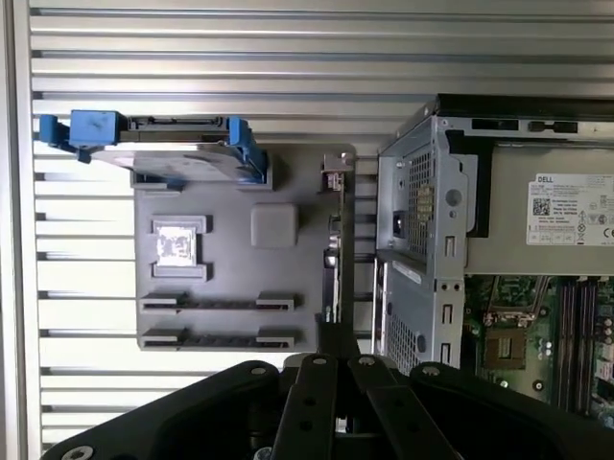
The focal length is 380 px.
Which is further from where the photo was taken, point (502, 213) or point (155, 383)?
point (155, 383)

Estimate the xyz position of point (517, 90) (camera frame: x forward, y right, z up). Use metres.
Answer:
(0.370, 0.207, 0.142)

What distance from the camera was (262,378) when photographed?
0.345ft

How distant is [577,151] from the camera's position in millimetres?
222

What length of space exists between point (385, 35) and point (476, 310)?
11.13 inches

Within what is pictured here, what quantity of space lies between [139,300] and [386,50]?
34.1 cm

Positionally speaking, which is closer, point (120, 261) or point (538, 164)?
point (538, 164)

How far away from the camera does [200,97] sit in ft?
1.212

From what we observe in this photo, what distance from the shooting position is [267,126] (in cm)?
37.1

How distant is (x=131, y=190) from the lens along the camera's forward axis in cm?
37.3

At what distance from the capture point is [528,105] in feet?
0.686

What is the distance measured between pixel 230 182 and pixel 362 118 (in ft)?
0.469

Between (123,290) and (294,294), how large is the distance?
17.2cm

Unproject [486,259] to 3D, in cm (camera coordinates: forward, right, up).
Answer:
(22.4, 10.6, -1.5)

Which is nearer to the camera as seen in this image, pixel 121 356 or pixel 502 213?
pixel 502 213

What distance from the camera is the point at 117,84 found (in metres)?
0.369

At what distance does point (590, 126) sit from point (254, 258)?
277 millimetres

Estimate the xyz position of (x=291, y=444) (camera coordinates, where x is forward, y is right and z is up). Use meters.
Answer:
(0.073, -0.003, -0.041)

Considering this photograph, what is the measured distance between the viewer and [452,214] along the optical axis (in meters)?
0.208

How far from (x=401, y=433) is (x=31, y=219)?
0.423 meters

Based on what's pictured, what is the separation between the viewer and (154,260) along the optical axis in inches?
14.36
